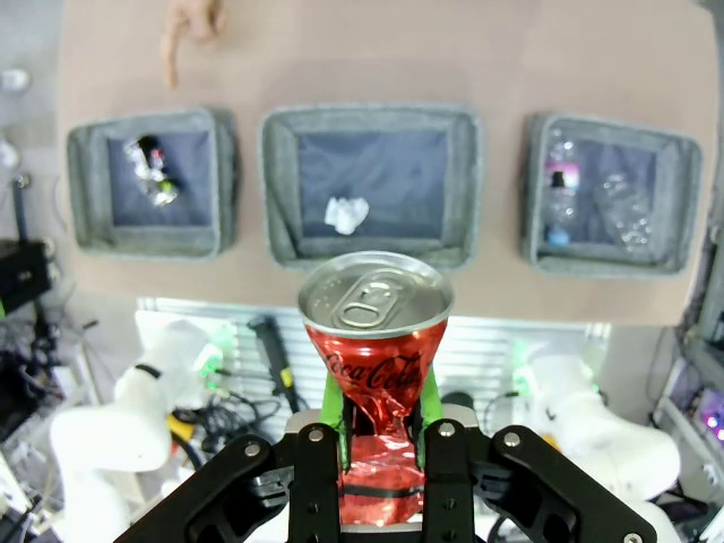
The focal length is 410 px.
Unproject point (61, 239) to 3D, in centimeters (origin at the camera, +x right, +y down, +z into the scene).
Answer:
(-145.5, -22.0, 165.7)

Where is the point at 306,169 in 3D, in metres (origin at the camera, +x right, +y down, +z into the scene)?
(-0.077, -0.168, 0.589)

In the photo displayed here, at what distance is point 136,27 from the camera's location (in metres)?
0.53

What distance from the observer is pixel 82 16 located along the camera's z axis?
0.52 meters

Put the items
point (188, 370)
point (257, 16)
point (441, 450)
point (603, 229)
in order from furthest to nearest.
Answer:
point (188, 370)
point (603, 229)
point (257, 16)
point (441, 450)

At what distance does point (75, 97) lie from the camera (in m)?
0.57

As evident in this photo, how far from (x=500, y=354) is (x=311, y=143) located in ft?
1.88

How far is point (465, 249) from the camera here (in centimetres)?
56.8

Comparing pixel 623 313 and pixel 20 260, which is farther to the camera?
pixel 20 260

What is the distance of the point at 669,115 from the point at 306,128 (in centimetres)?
59.2

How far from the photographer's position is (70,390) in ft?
6.24

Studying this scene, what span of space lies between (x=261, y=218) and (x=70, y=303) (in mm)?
1770

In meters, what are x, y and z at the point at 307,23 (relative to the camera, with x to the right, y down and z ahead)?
(-0.075, -0.380, 0.518)

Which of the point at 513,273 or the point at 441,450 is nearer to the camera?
the point at 441,450

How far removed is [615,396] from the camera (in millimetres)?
1672

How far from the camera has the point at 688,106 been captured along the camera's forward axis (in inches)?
19.27

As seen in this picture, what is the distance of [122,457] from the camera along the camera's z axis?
52.7 centimetres

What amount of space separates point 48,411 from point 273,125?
105.35 inches

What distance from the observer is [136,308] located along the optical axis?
1.73 metres

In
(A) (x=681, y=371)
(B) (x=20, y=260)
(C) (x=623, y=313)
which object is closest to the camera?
(C) (x=623, y=313)

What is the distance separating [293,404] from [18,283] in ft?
4.88

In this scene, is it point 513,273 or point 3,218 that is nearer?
point 513,273

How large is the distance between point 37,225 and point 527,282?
2.18 meters
